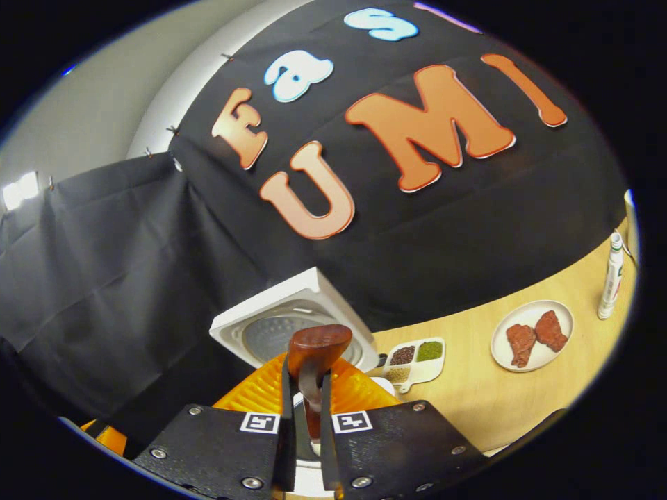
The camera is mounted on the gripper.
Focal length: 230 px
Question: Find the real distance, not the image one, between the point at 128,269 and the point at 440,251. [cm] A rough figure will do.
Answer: About 101cm apart.

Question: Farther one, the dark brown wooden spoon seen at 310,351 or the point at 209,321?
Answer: The point at 209,321 is further away.

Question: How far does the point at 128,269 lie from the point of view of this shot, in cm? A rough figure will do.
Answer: Somewhere near 51cm.

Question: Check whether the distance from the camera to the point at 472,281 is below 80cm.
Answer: yes

